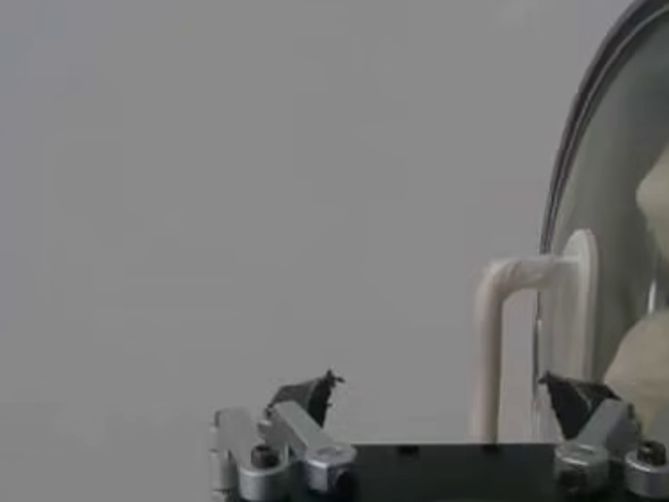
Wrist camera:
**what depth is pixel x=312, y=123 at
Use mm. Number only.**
534

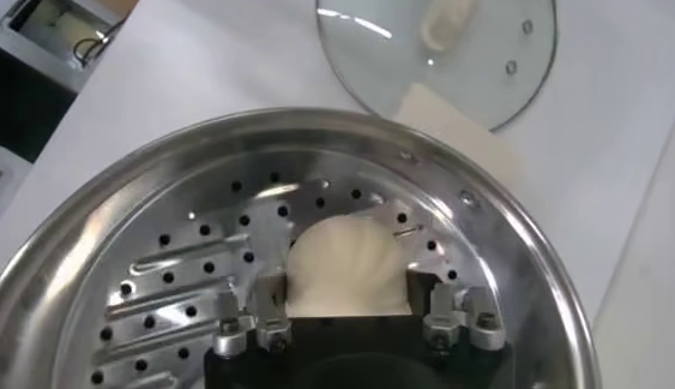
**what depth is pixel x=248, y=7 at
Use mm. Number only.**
407

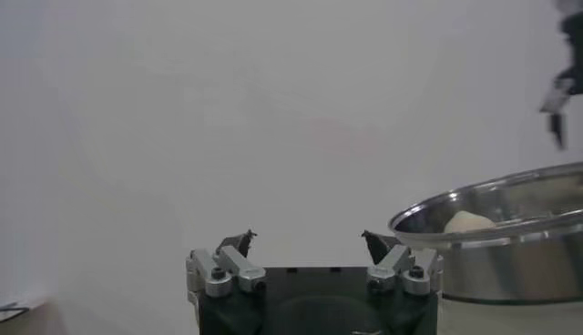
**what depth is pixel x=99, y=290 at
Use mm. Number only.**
620

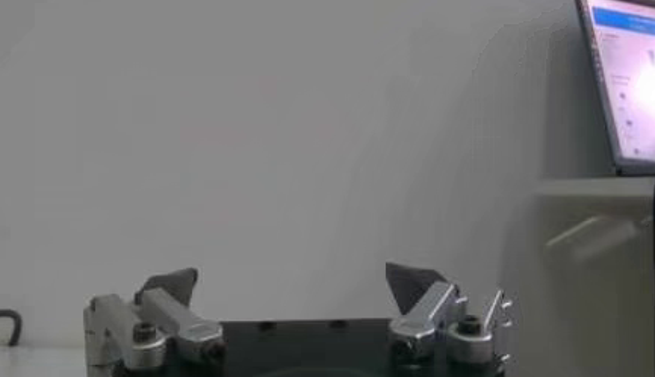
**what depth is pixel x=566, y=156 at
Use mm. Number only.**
658

